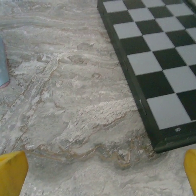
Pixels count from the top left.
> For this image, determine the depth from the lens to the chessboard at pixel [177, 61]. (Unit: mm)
It's about 229 mm away.
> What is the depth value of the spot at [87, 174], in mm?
Depth: 190 mm.
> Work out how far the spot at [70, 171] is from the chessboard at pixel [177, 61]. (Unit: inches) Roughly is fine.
Looks like 8 in.
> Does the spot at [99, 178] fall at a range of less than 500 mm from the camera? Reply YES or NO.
YES.
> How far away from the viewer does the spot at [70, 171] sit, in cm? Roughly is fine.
The depth is 19 cm.
